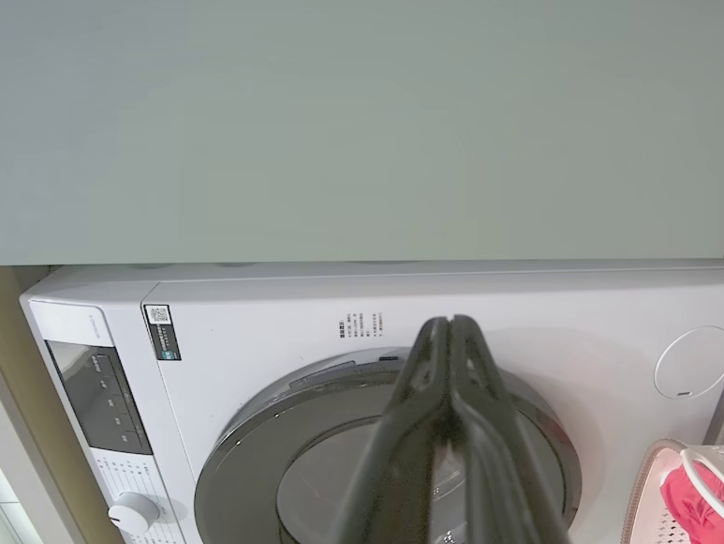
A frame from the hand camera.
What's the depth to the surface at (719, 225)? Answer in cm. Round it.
47
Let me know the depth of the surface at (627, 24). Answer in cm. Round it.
40
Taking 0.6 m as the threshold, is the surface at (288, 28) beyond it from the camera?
no
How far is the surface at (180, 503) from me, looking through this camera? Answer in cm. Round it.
64
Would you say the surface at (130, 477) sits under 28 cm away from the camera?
no
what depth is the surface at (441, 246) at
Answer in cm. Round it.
49
